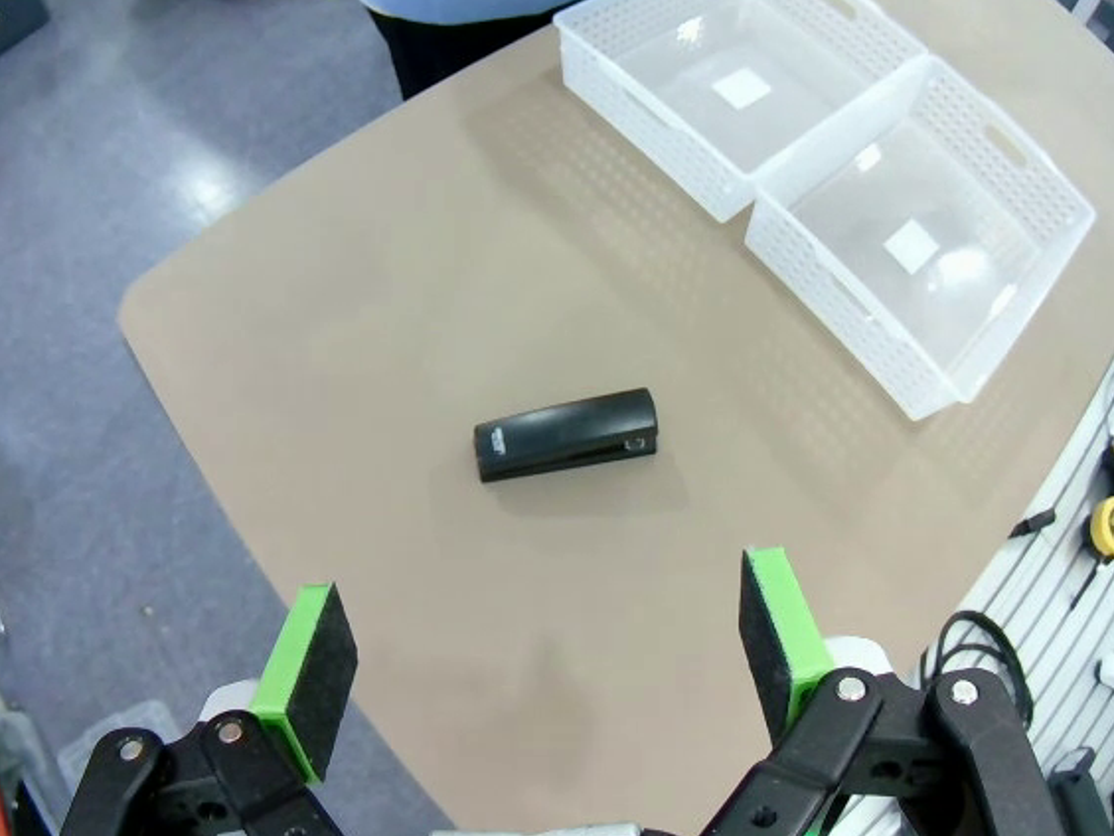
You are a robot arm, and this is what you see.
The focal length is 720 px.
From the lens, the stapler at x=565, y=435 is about 0.434 m away.
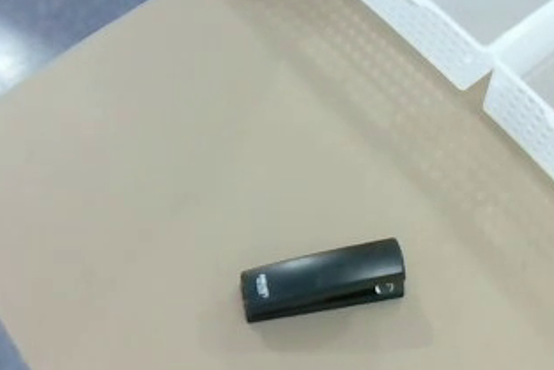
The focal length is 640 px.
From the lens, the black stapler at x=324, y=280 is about 0.434 m away.
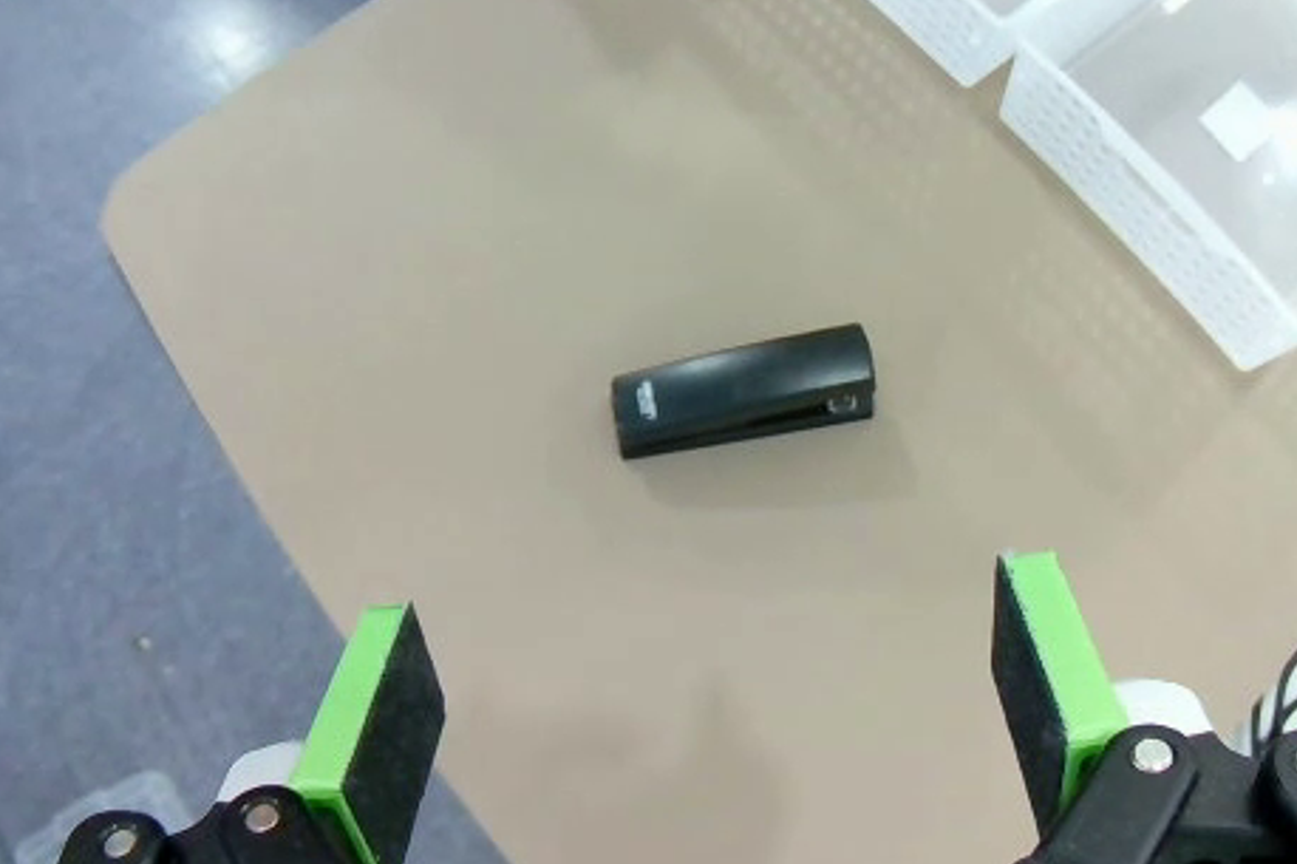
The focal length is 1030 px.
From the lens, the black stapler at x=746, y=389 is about 0.434 m away.
